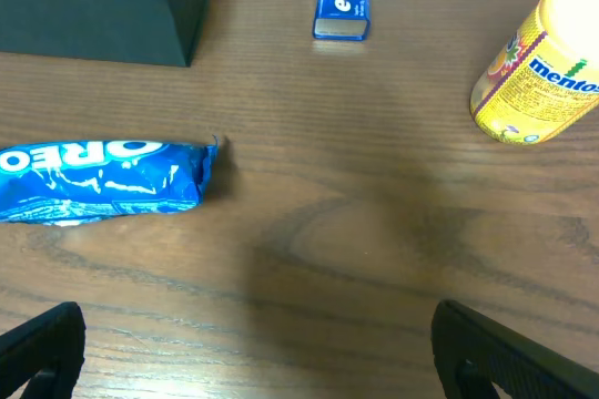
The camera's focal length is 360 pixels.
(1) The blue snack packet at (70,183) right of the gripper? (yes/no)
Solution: No.
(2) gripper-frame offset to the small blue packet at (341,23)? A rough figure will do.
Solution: 60 mm right; 78 mm up; 208 mm forward.
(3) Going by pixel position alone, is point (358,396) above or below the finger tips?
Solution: Below.
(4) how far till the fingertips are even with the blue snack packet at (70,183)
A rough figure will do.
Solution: About 97 mm.
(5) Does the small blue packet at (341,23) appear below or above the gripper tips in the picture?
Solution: Above.
